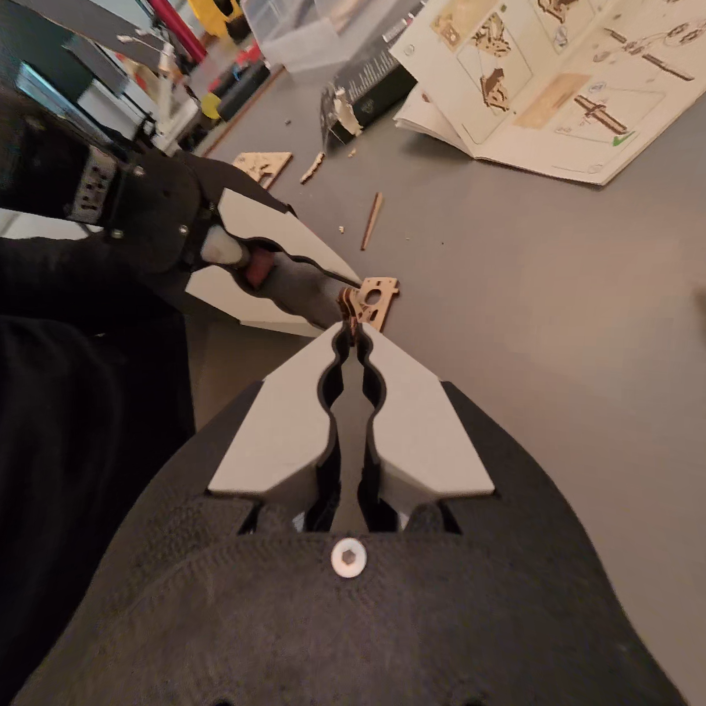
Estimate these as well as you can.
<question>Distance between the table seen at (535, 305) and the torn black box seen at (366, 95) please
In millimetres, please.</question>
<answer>272 millimetres</answer>
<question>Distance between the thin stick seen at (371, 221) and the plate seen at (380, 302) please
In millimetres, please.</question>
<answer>80 millimetres</answer>
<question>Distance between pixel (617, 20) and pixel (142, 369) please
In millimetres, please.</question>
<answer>431 millimetres</answer>
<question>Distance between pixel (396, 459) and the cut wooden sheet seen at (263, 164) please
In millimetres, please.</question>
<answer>456 millimetres</answer>
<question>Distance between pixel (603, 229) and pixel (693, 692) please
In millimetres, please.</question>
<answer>171 millimetres</answer>
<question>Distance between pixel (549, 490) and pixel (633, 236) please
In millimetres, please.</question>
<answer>143 millimetres</answer>
